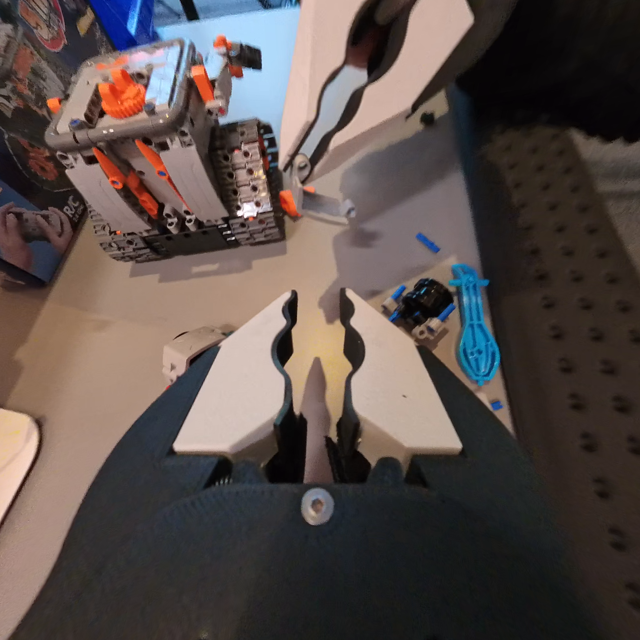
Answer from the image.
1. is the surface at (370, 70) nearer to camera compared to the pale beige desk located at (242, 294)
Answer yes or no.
Yes.
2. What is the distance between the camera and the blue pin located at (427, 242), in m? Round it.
0.23
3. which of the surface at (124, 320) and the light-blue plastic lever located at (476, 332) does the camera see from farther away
surface at (124, 320)
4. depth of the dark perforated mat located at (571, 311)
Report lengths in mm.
180
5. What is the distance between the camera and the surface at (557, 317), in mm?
180
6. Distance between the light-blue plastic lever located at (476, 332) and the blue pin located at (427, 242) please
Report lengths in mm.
88
